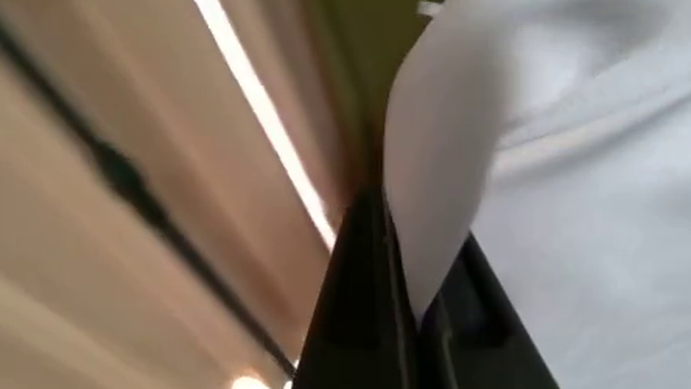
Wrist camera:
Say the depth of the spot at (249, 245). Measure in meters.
0.786 m.

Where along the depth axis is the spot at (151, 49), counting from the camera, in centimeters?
53.1 cm.

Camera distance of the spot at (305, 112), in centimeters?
68.1 cm.

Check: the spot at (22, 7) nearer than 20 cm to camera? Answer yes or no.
No.

